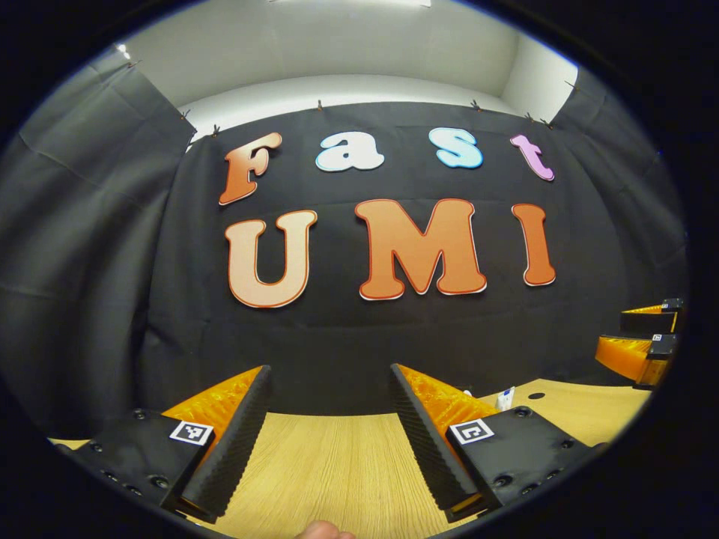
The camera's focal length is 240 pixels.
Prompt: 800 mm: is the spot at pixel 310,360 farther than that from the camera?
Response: No.

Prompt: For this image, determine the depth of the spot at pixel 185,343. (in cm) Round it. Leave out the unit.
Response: 55

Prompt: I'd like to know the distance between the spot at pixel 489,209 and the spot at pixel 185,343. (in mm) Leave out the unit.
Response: 1010

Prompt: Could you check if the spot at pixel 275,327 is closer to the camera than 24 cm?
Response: No.

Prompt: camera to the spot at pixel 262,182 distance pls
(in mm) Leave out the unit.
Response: 687

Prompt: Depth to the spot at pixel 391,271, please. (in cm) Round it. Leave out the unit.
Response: 59

